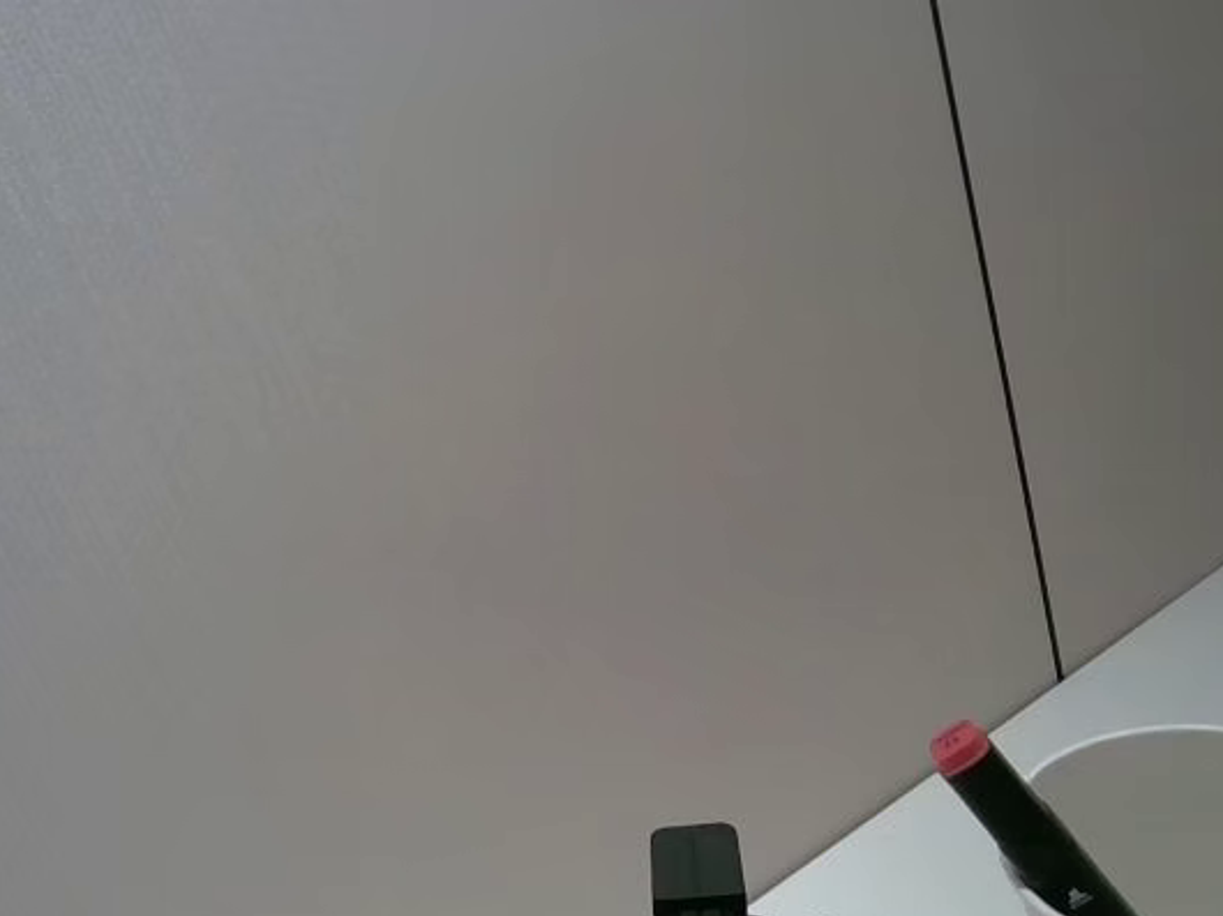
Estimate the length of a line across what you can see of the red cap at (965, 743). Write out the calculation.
Real size ~ 1.3 cm
Endpoints: (933, 760), (985, 734)
Size in the image = sqrt((985 - 933)**2 + (760 - 734)**2) = 58 px
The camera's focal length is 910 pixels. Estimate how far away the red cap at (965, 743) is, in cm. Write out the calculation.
Depth = focal length * real size / size in the image = 910 * 1.3 / 58 = 20.4 cm
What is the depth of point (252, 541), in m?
0.288
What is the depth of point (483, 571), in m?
0.328
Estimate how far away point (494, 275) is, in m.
0.317
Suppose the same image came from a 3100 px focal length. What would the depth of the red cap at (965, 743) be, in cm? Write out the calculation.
Depth = focal length * real size / size in the image = 3100 * 1.3 / 58 = 69.5 cm
